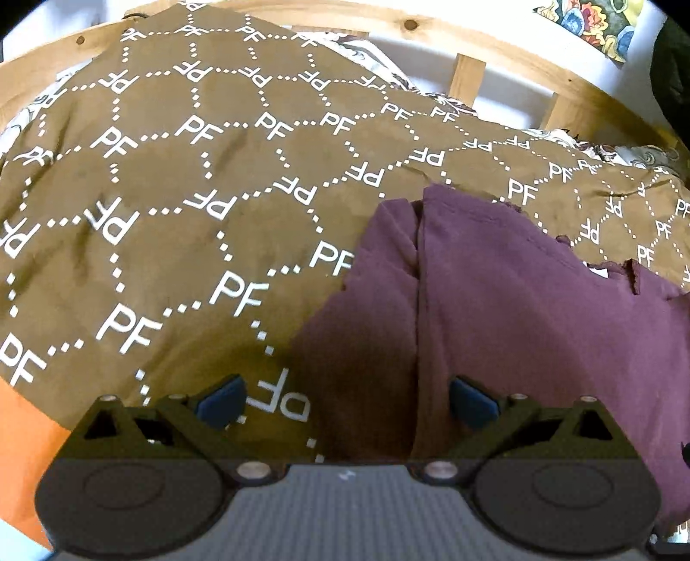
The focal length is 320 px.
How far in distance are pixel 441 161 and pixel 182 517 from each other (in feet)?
1.07

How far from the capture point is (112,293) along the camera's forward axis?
149 mm

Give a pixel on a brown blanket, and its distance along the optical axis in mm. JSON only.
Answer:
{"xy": [173, 194], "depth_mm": 189}

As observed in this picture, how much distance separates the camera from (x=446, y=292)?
0.616 feet

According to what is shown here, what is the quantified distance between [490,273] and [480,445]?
15.9 cm

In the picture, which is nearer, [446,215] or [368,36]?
[446,215]

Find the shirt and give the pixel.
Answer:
[518, 323]

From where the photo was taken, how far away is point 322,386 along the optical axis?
0.16 meters

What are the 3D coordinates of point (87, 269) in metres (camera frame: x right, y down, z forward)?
(-0.151, -0.017, 0.140)

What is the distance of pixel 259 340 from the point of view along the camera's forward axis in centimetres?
17.1

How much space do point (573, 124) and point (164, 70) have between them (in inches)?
24.51

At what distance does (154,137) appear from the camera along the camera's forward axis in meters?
0.19

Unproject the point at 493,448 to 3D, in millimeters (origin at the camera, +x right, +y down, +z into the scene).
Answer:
(36, 36, 66)

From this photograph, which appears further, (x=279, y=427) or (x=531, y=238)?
(x=531, y=238)

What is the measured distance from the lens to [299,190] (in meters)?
0.25

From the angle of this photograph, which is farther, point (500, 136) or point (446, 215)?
point (500, 136)

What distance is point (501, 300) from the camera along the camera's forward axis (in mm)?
192

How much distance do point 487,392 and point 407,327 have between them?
66mm

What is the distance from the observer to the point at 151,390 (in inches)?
5.46
